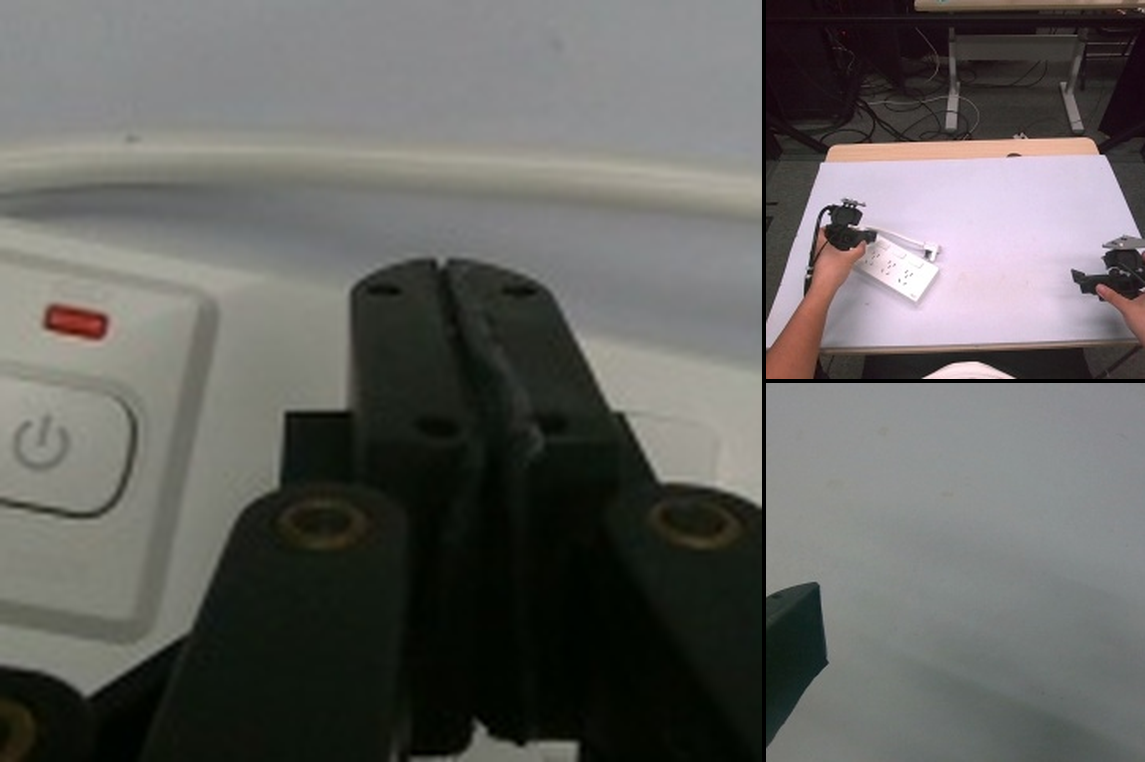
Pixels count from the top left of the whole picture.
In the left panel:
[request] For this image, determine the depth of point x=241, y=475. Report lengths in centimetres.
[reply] 11.9
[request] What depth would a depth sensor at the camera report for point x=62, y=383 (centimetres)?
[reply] 11.7
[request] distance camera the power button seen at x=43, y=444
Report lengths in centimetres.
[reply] 11.5
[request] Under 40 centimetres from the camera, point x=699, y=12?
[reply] yes
